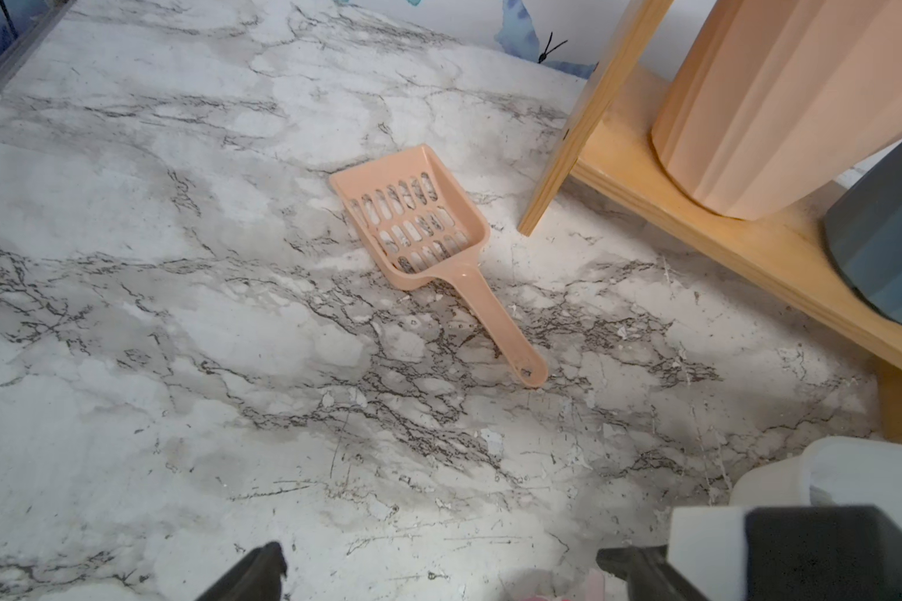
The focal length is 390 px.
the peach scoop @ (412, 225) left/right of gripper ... Left.
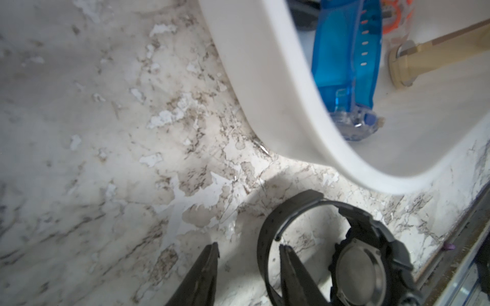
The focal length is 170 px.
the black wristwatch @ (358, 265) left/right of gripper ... Right.
